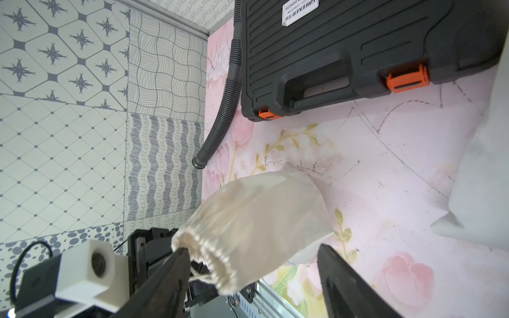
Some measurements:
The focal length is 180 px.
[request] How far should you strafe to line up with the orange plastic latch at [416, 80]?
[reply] Right by 7.3 inches
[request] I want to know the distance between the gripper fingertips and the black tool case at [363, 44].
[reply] 10.2 inches
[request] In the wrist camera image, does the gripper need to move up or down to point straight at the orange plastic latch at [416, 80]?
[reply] Up
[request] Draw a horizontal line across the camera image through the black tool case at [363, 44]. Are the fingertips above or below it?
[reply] Below
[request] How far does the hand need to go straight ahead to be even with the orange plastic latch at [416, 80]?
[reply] 6.1 inches
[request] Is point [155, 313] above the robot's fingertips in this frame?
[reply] No
